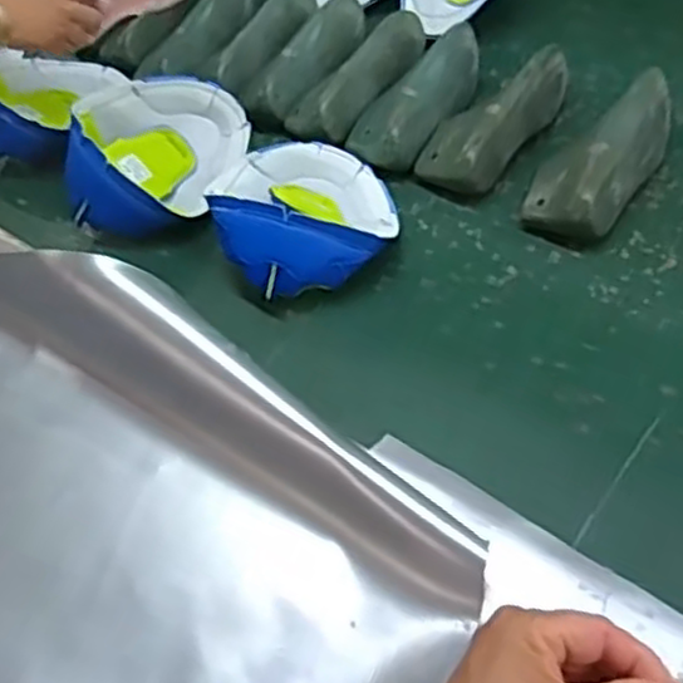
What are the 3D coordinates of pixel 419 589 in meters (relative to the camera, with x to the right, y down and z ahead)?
(0.053, 0.167, 0.583)

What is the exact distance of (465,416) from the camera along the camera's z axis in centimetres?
71.3

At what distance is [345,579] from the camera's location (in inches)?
23.71

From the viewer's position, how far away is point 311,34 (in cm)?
102.6

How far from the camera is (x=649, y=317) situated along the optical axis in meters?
0.755

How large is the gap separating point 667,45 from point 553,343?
1.588 ft

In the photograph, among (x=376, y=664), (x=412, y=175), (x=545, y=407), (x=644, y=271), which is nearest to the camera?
(x=376, y=664)

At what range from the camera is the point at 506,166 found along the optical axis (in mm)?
901

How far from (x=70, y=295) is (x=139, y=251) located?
0.580 ft

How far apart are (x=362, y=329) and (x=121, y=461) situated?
250 millimetres

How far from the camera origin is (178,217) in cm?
90.6

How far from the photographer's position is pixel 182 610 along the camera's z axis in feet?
1.965

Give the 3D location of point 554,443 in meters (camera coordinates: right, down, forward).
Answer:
(0.170, 0.082, 0.690)

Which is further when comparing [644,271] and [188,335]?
[644,271]

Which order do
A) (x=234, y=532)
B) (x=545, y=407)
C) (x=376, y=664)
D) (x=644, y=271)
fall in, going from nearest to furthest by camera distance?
(x=376, y=664), (x=234, y=532), (x=545, y=407), (x=644, y=271)

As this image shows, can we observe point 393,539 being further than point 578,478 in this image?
No

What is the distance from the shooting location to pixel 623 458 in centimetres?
67.0

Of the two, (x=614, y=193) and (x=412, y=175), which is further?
(x=412, y=175)

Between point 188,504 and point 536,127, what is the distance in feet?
1.839

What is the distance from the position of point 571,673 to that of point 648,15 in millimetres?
913

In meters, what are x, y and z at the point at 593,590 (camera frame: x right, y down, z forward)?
(0.168, 0.166, 0.579)

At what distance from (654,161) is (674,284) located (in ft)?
0.508

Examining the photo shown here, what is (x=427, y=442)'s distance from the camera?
27.39 inches
